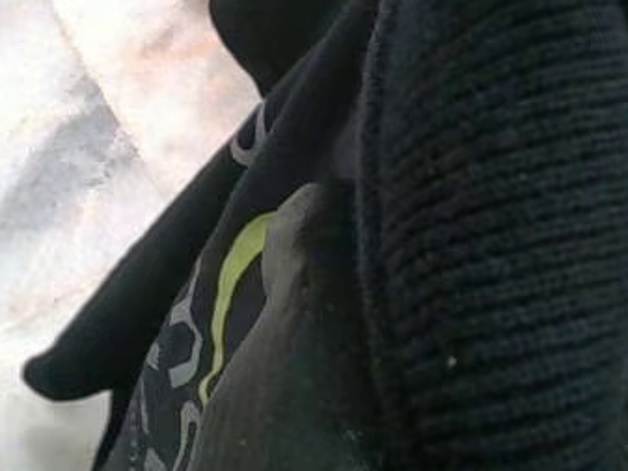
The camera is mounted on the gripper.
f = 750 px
Input: What's the length of the vector from pixel (375, 261) to pixel (66, 90) in cm?
Output: about 80.6 cm
Input: whats closer to the camera pixel (122, 12) or pixel (217, 412)
Output: pixel (217, 412)
Input: For this image, determine the depth of pixel (600, 192). Measure in cm.
Output: about 5.5 cm
Input: Would pixel (66, 90) be more than 100 cm from the camera in this shot? (Y/N)
Output: N
Input: Depth estimate for pixel (256, 337), please. Measure in cm.
Output: about 6.9 cm
Input: Which one is deeper in the image, pixel (107, 131) or pixel (375, 261)?
Output: pixel (107, 131)
Input: Roughly how far is pixel (256, 337) from pixel (122, 12) in the actual scene in cm?
Output: about 87.1 cm
